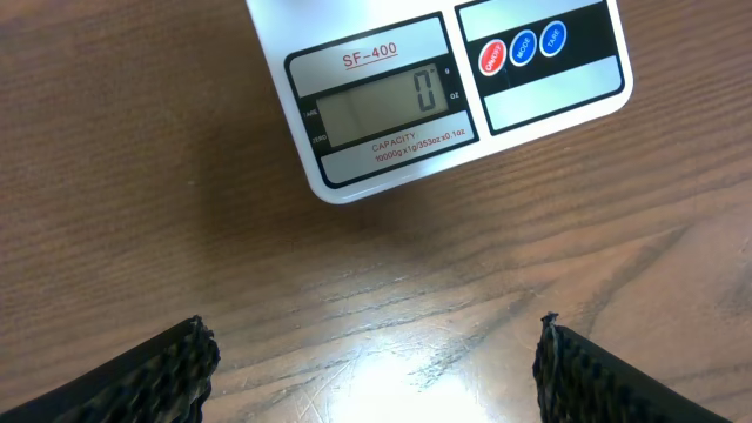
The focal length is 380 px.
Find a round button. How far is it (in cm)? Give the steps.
Location: (524, 49)
Edges: (516, 65), (530, 30)
Span in the image = sqrt((530 - 516)**2 + (65 - 30)**2) = 38 px
True span ~ 1.6 cm
Depth = focal length * true span / span in the image = 380 * 1.6 / 38 = 16.0 cm
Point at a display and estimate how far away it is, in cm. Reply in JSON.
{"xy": [382, 112], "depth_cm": 15.5}
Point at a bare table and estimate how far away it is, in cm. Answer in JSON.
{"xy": [388, 282], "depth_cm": 17.0}
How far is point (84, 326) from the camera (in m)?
0.157
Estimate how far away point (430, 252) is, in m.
0.173
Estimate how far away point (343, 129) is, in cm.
15.4
